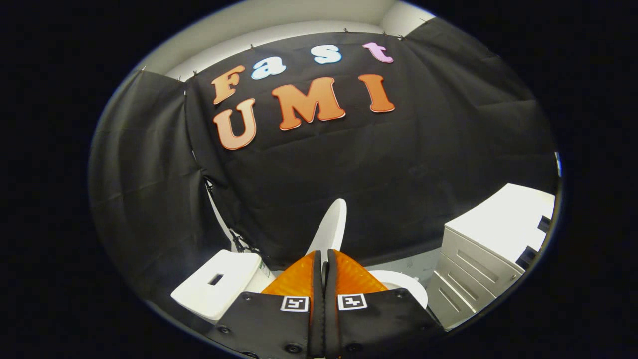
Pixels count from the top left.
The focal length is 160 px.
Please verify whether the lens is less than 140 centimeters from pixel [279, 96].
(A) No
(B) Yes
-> B
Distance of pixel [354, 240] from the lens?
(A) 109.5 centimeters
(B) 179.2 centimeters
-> A
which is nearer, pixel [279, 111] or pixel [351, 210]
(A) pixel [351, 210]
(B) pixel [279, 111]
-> B
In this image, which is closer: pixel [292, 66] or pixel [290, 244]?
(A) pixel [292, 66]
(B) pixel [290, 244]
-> A
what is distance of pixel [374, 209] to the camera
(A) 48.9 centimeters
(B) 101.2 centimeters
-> B
